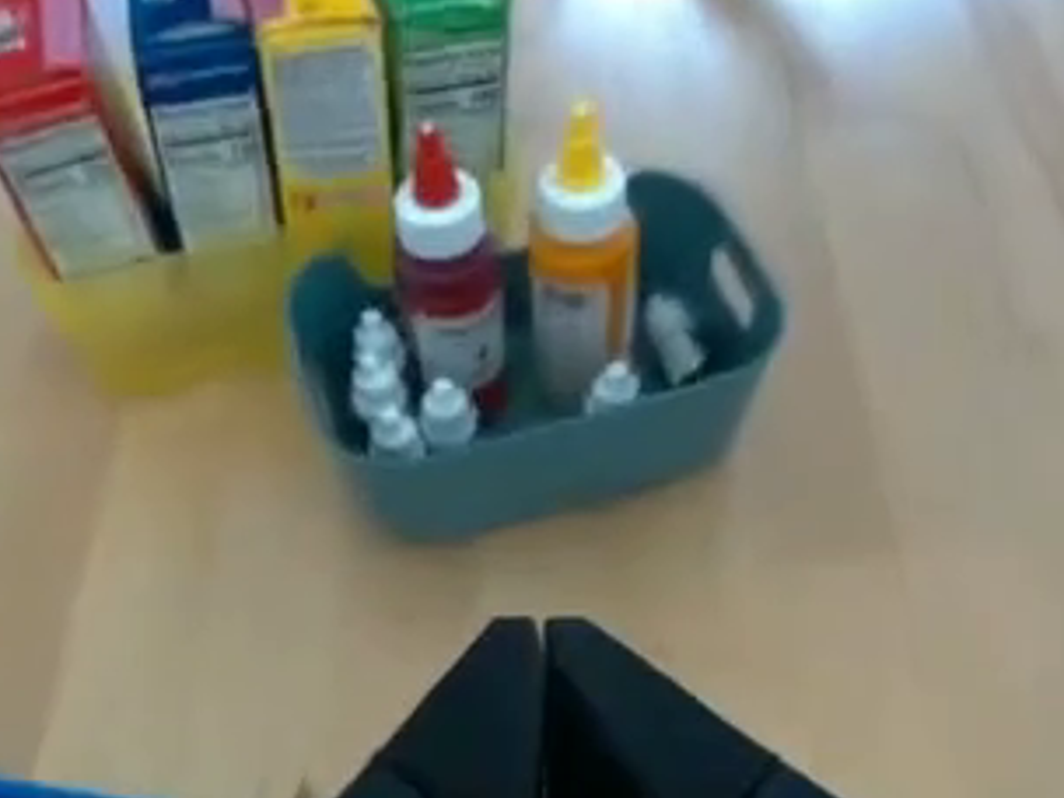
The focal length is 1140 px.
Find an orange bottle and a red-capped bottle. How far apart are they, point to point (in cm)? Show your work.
Orange bottle: pixel (582, 250), depth ≈ 35.5 cm
Red-capped bottle: pixel (442, 246), depth ≈ 35.2 cm
Difference in the image plane ≈ 4.4 cm
Depth difference = 35.5 − 35.2 = 0.3 cm
Straight-line distance = √(difference in the image plane² + depth difference²) = √(4.4² + 0.3²) = 4.4 cm
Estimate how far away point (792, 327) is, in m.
0.437
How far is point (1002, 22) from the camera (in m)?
0.540
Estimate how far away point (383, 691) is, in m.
0.361
